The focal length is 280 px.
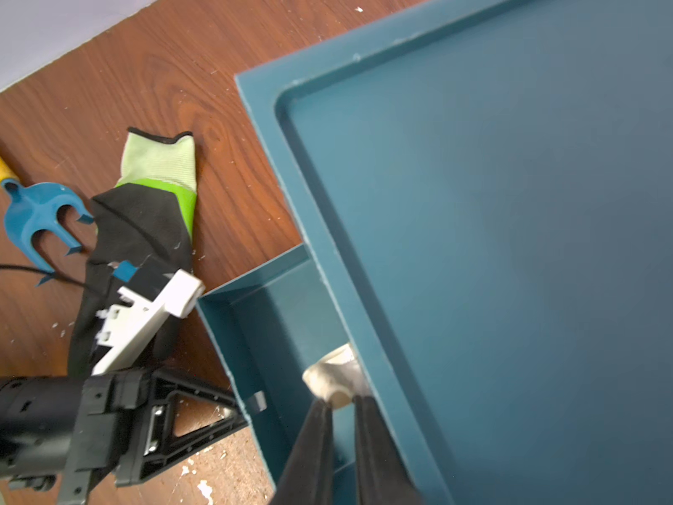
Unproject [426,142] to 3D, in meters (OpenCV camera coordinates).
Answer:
(0.029, -0.033, 0.092)

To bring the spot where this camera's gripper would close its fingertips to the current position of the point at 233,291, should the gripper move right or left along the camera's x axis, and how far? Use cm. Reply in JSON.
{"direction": "left", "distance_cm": 9.3}

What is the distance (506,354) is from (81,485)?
23.4cm

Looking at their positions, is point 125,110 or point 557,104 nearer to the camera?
point 557,104

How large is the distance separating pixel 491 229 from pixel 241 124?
0.332 meters

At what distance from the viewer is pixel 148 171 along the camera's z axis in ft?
1.012

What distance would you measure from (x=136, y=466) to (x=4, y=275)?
0.834 ft

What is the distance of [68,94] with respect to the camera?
1.093ft

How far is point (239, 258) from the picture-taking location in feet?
0.993

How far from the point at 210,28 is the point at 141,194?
23.8 centimetres

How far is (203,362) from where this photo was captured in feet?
0.911

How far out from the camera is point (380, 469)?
0.064 meters

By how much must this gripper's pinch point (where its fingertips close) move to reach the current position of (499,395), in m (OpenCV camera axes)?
(0.045, -0.015, -0.019)

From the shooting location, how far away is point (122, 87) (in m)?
0.341

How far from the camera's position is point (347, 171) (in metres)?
0.087

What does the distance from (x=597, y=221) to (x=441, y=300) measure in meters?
0.059

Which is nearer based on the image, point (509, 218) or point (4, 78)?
point (509, 218)

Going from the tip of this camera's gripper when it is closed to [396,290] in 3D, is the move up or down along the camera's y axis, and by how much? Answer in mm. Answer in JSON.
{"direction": "up", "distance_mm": 41}

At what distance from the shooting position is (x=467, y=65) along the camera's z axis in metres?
0.100

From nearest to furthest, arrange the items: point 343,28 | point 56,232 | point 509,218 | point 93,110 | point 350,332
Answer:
1. point 350,332
2. point 509,218
3. point 56,232
4. point 93,110
5. point 343,28

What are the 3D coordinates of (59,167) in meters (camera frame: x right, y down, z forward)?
(-0.314, -0.089, 0.310)

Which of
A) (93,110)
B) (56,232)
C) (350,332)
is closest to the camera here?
(350,332)

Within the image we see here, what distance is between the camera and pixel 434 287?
0.082 metres

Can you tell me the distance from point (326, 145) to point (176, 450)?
229 millimetres

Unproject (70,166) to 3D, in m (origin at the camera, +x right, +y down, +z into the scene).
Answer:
(-0.302, -0.091, 0.311)

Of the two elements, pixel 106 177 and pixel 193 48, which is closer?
pixel 106 177

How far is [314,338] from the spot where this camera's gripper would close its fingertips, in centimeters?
19.7
